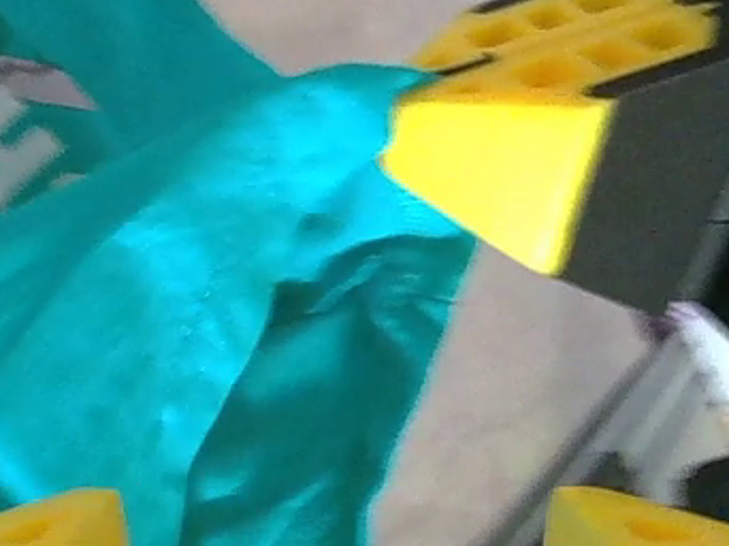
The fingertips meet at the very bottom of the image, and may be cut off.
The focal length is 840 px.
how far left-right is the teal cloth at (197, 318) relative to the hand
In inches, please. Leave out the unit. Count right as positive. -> -0.9
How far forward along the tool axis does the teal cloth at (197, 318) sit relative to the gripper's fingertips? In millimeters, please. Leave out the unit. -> 55
